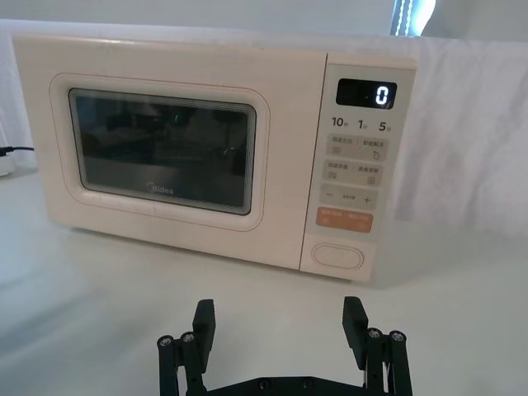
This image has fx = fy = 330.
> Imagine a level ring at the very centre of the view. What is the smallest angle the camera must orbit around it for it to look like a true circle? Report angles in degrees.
66
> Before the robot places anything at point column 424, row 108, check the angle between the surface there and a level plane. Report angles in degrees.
90
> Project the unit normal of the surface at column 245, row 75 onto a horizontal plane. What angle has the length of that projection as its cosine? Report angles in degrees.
1
